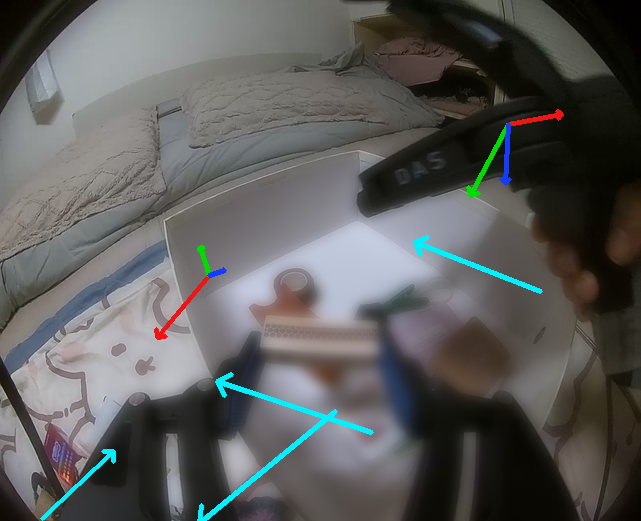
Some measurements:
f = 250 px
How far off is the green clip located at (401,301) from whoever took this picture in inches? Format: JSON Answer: {"result_in": 9.8}
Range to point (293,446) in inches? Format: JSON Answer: {"result_in": 6.4}
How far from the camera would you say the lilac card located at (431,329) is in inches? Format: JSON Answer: {"result_in": 8.9}
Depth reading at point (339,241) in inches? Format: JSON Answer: {"result_in": 13.2}
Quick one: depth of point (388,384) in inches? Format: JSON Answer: {"result_in": 3.6}
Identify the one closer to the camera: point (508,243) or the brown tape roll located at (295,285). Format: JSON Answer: {"result": "point (508,243)"}
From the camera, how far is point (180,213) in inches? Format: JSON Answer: {"result_in": 8.3}
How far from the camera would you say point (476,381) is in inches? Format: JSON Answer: {"result_in": 6.5}
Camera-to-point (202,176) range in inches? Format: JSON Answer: {"result_in": 22.0}
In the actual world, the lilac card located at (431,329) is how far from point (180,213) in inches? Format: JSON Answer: {"result_in": 10.9}
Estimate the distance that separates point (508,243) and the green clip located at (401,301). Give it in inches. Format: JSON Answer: {"result_in": 5.1}
